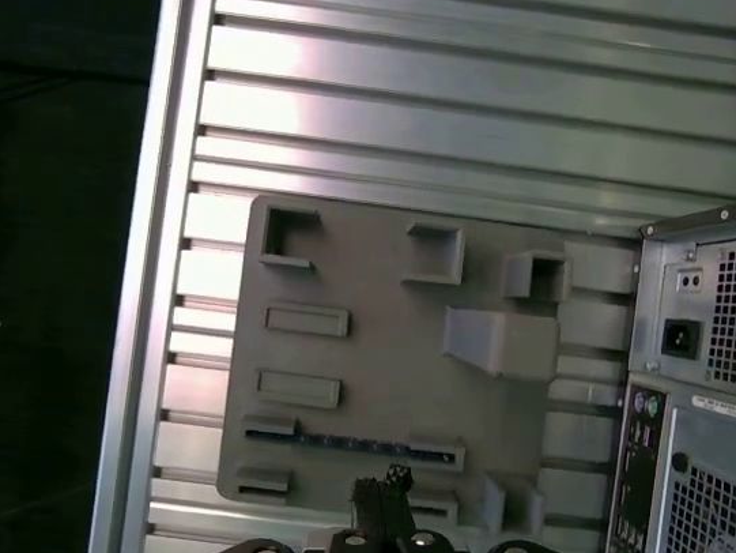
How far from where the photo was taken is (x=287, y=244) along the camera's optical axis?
0.367 m

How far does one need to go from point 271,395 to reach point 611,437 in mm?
238

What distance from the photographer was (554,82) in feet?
1.269

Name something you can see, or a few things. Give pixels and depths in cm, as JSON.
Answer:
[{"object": "grey holder block", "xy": [373, 352], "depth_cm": 36.4}]

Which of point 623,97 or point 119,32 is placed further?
point 119,32

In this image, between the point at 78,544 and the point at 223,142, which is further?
the point at 78,544

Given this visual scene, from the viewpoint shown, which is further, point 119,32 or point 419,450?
point 119,32

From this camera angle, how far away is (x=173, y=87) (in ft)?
1.229

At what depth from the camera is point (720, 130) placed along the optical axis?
394 millimetres

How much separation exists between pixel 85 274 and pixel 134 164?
0.262 m

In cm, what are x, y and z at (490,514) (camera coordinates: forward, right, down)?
(34.1, 7.8, 15.1)

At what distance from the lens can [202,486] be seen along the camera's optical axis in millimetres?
362

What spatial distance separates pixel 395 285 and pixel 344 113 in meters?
0.125

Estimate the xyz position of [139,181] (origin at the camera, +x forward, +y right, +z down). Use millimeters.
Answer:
(368, -159, -66)

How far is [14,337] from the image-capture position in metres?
1.128

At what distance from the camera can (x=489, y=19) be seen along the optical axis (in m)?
0.386

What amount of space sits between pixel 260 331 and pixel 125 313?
95 mm

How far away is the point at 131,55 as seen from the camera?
1164 millimetres
